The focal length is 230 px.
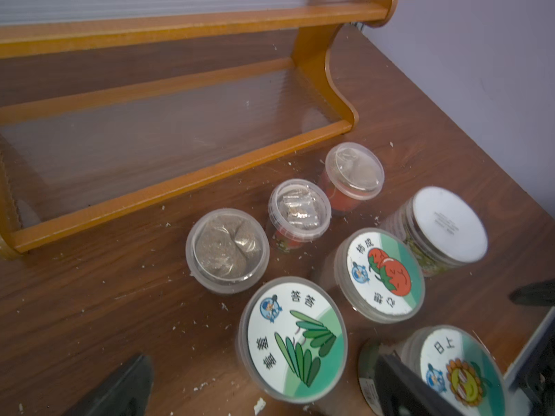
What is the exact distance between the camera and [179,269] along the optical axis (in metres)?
0.250

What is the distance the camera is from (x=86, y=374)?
0.606 feet

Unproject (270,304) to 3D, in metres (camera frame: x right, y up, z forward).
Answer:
(-0.006, -0.070, 0.176)

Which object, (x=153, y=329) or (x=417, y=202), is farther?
(x=417, y=202)

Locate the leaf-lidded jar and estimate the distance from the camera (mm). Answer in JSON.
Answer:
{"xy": [292, 338], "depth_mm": 169}

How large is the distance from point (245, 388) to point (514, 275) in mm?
438

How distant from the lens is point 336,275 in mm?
217

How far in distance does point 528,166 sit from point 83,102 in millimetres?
805

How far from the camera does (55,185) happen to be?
252 millimetres

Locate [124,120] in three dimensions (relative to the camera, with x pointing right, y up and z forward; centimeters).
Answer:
(-21.7, 11.5, 32.1)

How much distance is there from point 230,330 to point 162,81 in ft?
1.187

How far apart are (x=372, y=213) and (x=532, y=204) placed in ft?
1.219

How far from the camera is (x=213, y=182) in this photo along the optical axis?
1.037 feet

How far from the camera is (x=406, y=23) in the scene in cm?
62.9

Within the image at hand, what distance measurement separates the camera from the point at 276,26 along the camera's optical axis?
24.2cm

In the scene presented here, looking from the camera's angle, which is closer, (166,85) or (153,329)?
(153,329)

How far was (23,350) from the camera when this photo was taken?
0.179 meters

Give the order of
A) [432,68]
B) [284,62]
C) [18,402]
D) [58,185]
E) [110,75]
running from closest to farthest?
1. [18,402]
2. [58,185]
3. [110,75]
4. [284,62]
5. [432,68]
